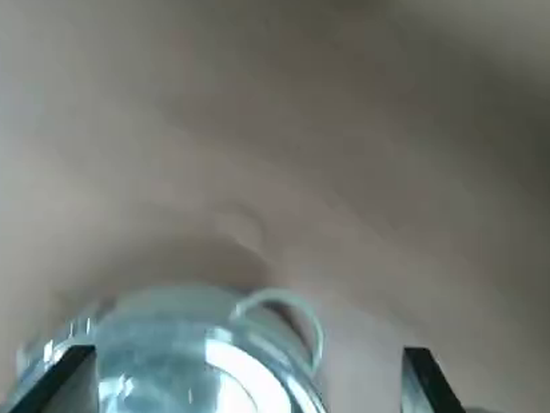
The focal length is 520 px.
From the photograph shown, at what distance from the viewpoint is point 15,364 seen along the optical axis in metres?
0.466

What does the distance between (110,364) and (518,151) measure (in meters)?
0.411

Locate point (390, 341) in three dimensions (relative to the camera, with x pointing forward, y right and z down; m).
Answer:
(0.481, 0.107, 0.124)

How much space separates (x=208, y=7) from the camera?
48.3 cm

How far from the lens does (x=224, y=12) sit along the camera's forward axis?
48.3 centimetres

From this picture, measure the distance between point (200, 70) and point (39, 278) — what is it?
0.784ft

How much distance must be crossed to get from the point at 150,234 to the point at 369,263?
7.99 inches

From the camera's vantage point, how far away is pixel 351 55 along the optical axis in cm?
48.8

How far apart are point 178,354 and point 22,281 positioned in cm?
16.9

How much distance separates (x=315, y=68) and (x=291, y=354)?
25.9 cm

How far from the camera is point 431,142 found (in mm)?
489

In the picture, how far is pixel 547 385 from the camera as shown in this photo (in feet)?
1.595

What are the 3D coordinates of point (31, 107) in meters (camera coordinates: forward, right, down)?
(0.472, -0.223, -0.091)

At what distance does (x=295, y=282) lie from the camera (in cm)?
47.9

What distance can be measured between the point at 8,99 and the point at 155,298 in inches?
8.93

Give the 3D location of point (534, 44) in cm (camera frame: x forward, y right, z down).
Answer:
(50.1, 25.7, -16.0)

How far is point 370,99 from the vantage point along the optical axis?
1.600 feet

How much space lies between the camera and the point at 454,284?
19.13 inches
